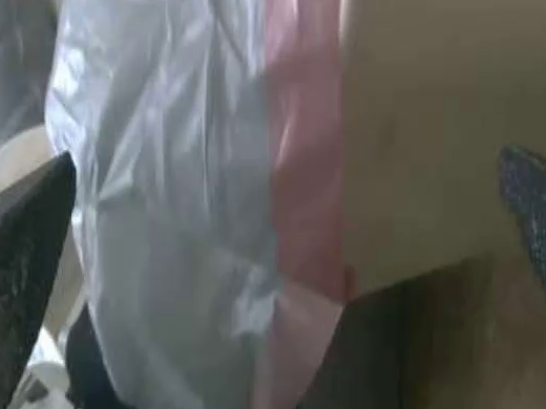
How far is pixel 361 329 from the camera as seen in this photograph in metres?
0.698

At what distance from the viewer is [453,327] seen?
0.676 m

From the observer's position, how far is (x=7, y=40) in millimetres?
684

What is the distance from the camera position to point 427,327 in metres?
0.711

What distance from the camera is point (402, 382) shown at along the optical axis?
717 millimetres

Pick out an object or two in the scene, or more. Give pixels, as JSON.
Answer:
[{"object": "cream plastic trash can", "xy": [494, 60]}]

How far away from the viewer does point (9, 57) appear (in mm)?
683

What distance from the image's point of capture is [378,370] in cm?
69.7
